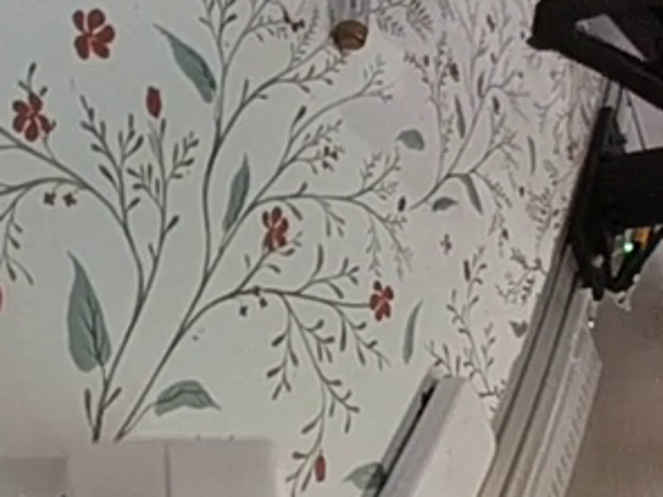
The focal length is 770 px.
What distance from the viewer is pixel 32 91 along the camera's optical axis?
0.630 ft

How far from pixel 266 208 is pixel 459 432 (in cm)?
14.3

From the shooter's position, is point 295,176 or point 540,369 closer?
point 295,176

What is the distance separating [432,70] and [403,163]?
6.8cm

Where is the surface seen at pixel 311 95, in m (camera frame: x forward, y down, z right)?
(0.298, -0.060, -0.007)

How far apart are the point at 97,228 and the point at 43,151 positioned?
0.027 metres

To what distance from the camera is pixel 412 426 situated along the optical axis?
338 millimetres

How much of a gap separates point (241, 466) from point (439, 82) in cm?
35.2

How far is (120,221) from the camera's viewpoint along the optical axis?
0.214 metres

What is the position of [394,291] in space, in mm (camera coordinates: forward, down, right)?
(334, 19, 27)

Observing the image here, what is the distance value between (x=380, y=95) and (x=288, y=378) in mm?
140

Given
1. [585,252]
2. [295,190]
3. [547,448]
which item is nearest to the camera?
[295,190]

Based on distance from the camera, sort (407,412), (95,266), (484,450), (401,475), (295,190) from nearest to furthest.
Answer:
(95,266)
(295,190)
(401,475)
(407,412)
(484,450)

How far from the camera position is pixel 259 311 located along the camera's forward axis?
26.1 centimetres

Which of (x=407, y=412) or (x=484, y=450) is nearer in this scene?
(x=407, y=412)

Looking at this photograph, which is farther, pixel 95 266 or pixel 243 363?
pixel 243 363

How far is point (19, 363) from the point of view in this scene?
0.599ft

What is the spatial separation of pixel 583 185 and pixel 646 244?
4.88 inches

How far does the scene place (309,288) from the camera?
0.284 m

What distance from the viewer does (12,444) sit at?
0.179 meters

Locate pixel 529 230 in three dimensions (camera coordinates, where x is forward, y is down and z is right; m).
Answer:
(0.478, -0.010, 0.126)

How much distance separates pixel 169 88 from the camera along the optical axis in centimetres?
23.5

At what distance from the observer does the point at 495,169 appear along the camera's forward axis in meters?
0.441
